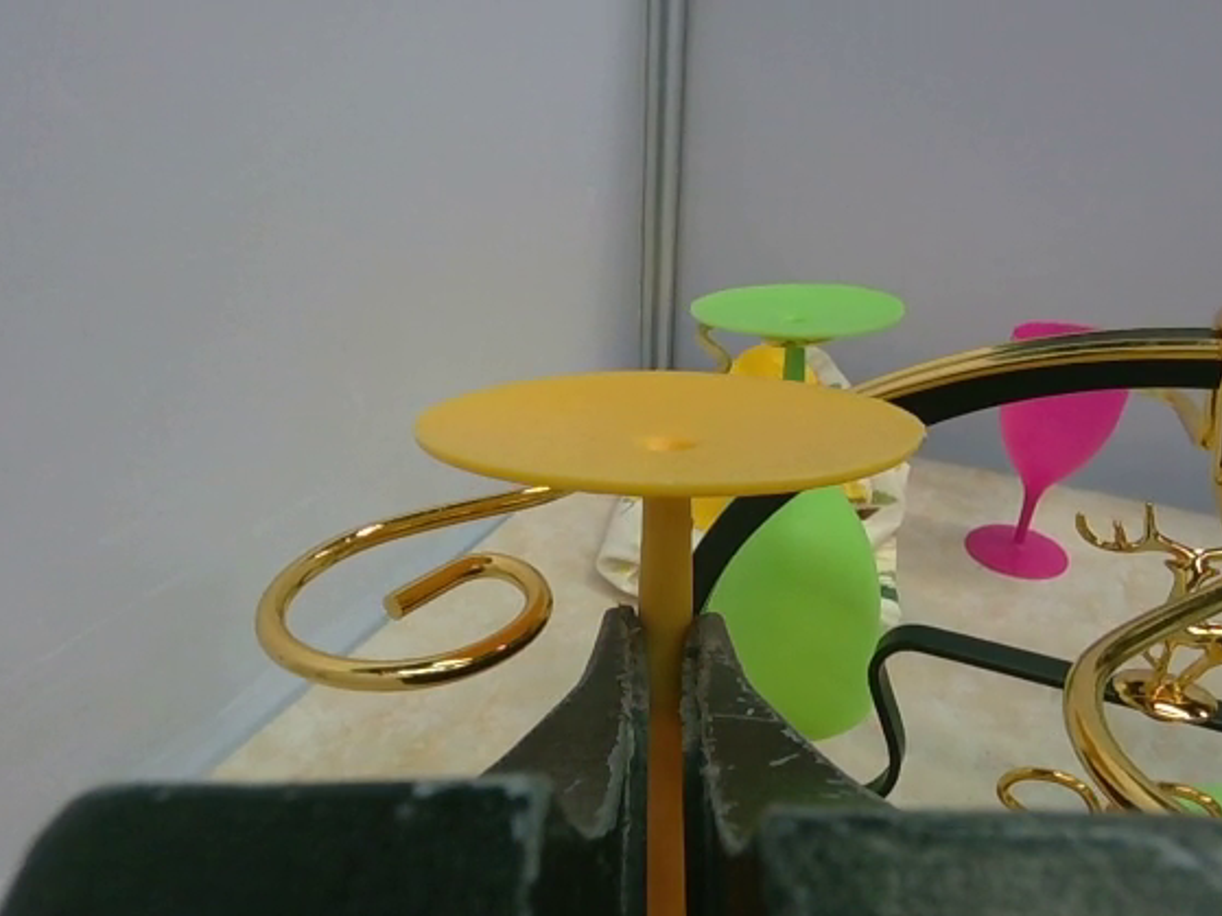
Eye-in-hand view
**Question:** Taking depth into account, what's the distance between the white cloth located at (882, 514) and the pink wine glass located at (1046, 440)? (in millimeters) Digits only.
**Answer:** 122

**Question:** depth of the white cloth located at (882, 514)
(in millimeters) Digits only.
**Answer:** 625

